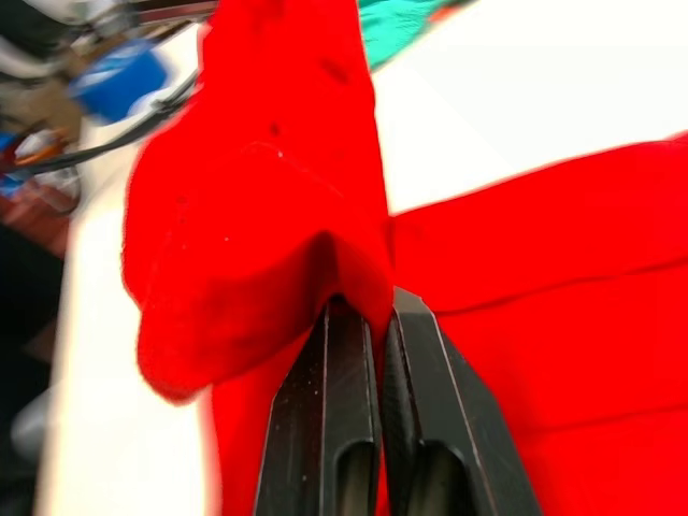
Which is the closer of the two, pixel [70, 403] or pixel [665, 166]? Answer in a sentence.
Answer: When pixel [70, 403] and pixel [665, 166] are compared by distance to the camera, the closer is pixel [665, 166].
distance pixel [471, 284] and pixel [70, 403]
[inches] Answer in a sentence.
Answer: Measured in 3D, the distance from pixel [471, 284] to pixel [70, 403] is 9.7 inches.
what depth is pixel [471, 284] at
[inches] Answer in a sentence.
Answer: The depth of pixel [471, 284] is 7.3 inches.
Give the depth of pixel [672, 416] relative to the camera. [inches] Answer in a sentence.
Answer: From where the picture was taken, pixel [672, 416] is about 5.3 inches away.
